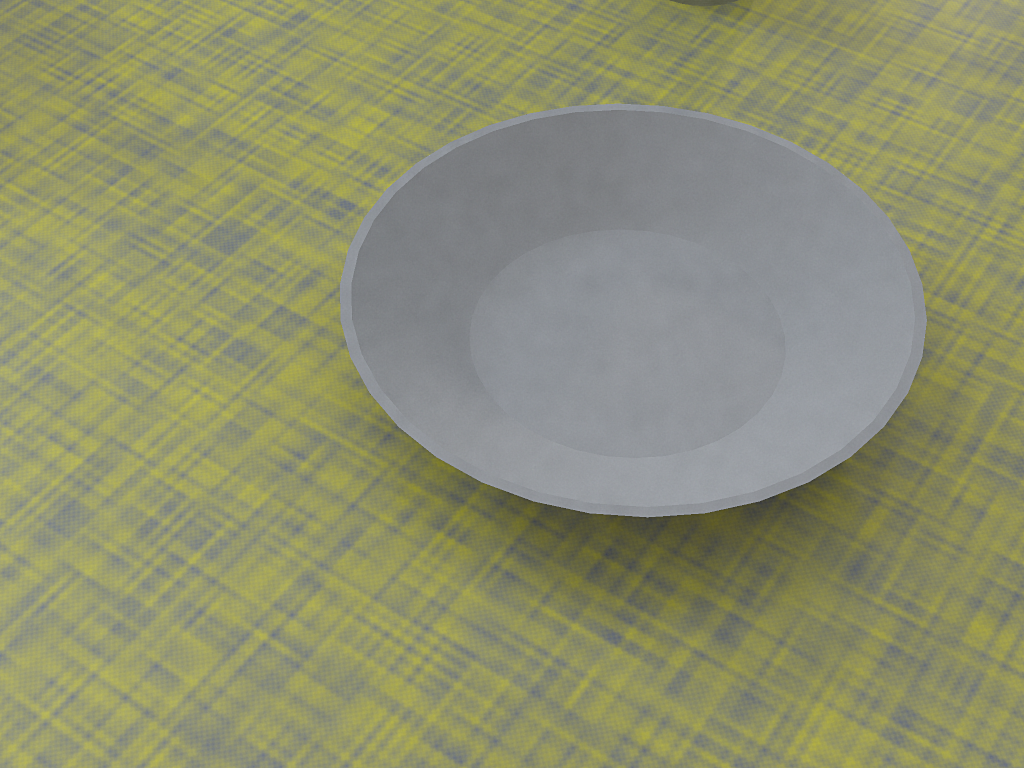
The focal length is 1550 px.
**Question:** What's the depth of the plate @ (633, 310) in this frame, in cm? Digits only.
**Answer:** 43.1

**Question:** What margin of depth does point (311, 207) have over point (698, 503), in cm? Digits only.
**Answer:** 10.6

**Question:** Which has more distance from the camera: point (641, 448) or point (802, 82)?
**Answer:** point (802, 82)

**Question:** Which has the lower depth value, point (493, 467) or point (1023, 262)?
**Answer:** point (493, 467)

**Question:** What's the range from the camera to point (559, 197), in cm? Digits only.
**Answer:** 45.5

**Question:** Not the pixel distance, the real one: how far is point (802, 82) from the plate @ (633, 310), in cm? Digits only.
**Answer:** 12.5

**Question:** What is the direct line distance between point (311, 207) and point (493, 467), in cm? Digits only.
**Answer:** 13.2

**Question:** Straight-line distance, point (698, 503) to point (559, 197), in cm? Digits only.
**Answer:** 12.9

